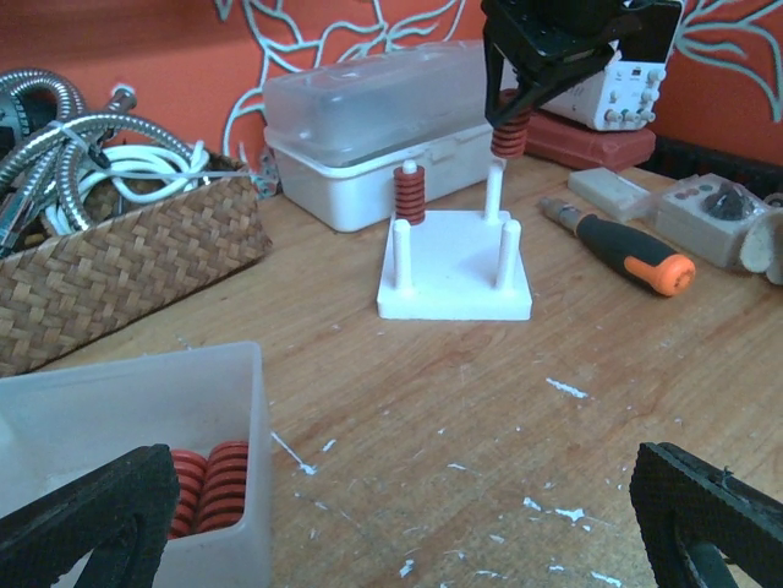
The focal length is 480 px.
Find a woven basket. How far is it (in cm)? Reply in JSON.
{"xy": [75, 288], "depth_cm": 33.4}
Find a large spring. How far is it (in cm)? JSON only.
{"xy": [409, 177], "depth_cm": 44.3}
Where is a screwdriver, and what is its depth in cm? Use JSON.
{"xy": [631, 251], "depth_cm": 39.4}
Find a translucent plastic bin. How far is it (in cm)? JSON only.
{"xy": [69, 422], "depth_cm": 25.6}
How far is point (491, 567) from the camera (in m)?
0.226
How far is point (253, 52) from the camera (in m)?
0.531
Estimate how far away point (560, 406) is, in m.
0.303
